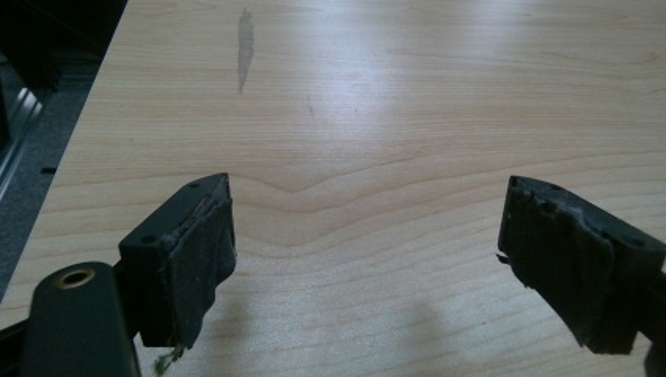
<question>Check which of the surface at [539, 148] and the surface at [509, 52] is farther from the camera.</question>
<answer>the surface at [509, 52]</answer>
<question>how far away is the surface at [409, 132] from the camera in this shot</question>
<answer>approximately 17 cm</answer>
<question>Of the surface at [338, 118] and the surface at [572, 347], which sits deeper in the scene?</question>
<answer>the surface at [338, 118]</answer>
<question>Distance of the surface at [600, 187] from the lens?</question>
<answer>approximately 16 cm</answer>
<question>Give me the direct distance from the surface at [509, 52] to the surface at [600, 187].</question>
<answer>approximately 12 cm</answer>
